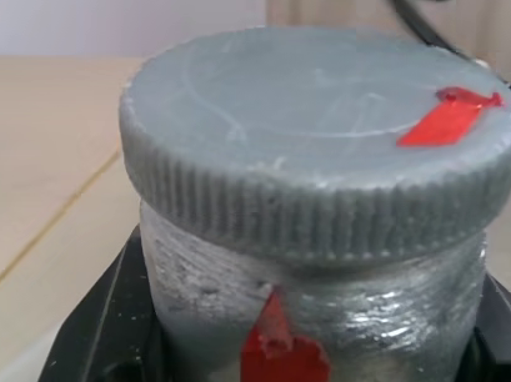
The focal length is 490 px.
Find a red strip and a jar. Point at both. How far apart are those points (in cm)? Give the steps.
Red strip: at (456, 114), depth: about 5.7 cm
Jar: at (374, 270), depth: about 5.2 cm
Offset in the image plane: about 2.1 cm
Depth offset = 5.7 - 5.2 = 0.5 cm
Distance = sqrt(offset in the image plane^2 + depth offset^2) = sqrt(2.1^2 + 0.5^2) = 2.2 cm
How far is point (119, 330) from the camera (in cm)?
6.2
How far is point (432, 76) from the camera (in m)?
0.064
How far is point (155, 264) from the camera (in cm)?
6.1
